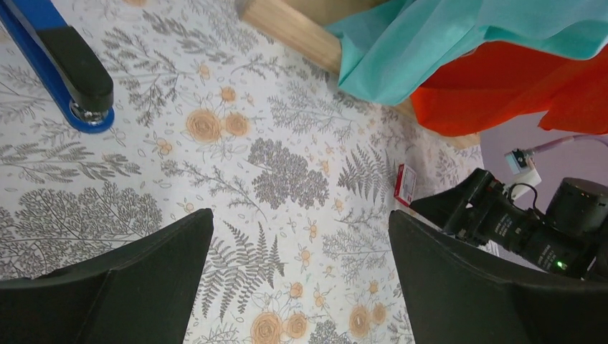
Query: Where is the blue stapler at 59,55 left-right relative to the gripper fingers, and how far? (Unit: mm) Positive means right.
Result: -181
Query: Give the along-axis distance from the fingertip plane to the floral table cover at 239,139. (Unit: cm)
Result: 18.9
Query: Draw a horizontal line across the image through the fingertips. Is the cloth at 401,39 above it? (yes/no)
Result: yes
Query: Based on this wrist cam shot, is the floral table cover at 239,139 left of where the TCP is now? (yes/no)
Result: yes
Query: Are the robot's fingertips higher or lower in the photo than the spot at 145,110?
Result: lower
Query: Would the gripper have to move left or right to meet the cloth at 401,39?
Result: right
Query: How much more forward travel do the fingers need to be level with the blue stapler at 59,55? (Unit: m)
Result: 0.133
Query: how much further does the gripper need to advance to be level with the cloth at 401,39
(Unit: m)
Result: 0.331
